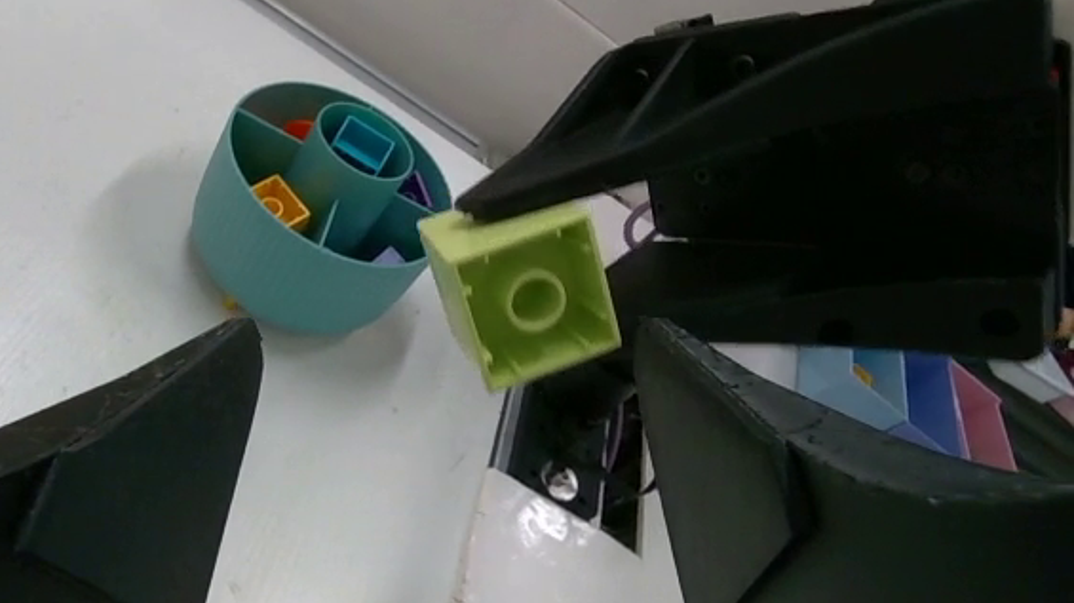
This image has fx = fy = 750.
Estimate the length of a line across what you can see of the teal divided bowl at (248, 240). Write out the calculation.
Actual span: about 14.6 cm
Opposite edges: (268, 322), (368, 102)
Span in the image = sqrt((368 - 268)^2 + (322 - 102)^2) = 242 px
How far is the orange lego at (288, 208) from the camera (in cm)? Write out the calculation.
Actual span: about 3.8 cm
Opposite edges: (262, 179), (305, 228)
Span in the image = sqrt((305 - 262)^2 + (228 - 179)^2) = 65 px
Depth = focal length * actual span / span in the image = 750 * 3.8 / 65 = 43.8 cm
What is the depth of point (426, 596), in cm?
41.0
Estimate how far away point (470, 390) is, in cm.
52.6
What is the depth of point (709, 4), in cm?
69.0
